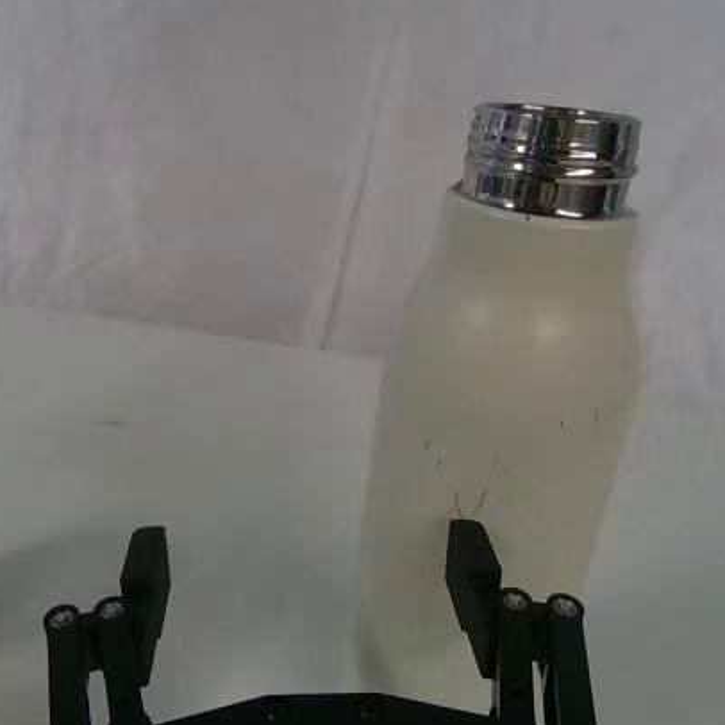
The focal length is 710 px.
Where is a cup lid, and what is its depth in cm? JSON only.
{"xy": [552, 163], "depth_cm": 15.3}
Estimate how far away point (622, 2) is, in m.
0.508
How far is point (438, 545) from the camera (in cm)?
18.7
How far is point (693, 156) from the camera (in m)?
0.530
